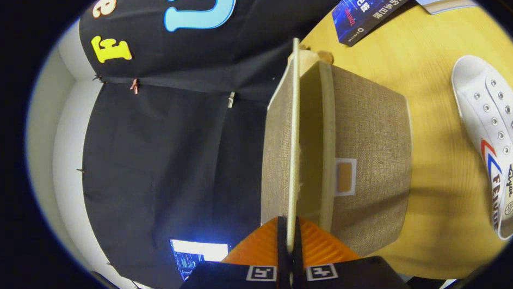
Query: Of the lit screen seen at (196, 255) and point (381, 68), which has the smaller depth?
[A] point (381, 68) [B] the lit screen seen at (196, 255)
Result: A
Query: Camera-to-point (247, 171) range?
[A] 0.138 meters [B] 0.533 meters [C] 1.047 meters [D] 0.271 meters
Result: C
Query: The grey-brown fabric storage box seen at (370, 160) and point (427, 226): distance?
[A] 0.103 meters [B] 0.291 meters [C] 0.173 meters [D] 0.489 meters
Result: C
Query: Tell me by how much the black cloth wall seen at (163, 149) is farther from the camera than point (424, 127).
[A] 1.150 meters [B] 0.586 meters [C] 0.418 meters [D] 0.821 meters
Result: D
Query: Estimate the distance from the camera to the grey-brown fabric storage box seen at (370, 160).
[A] 0.163 meters [B] 0.075 meters [C] 0.016 meters [D] 0.034 meters
Result: A
Query: Estimate the real-world distance between the black cloth wall seen at (163, 149) and the lit screen seen at (196, 255).
[A] 0.445 meters [B] 0.718 meters [C] 1.877 meters [D] 1.161 meters
Result: B
Query: Measure point (228, 140) to point (439, 119), straight line.
[A] 1.550 meters [B] 1.012 meters
Result: B
Query: Find the depth of point (427, 226).
[A] 0.083 meters [B] 0.140 meters
Result: B
